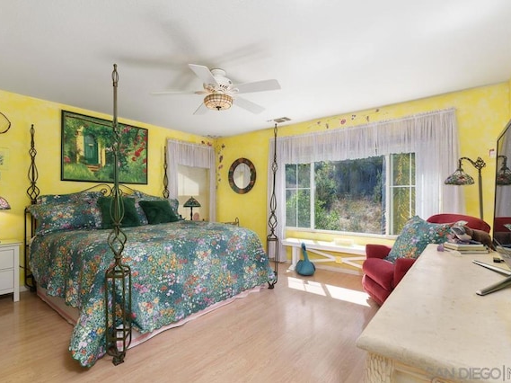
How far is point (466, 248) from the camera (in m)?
1.758
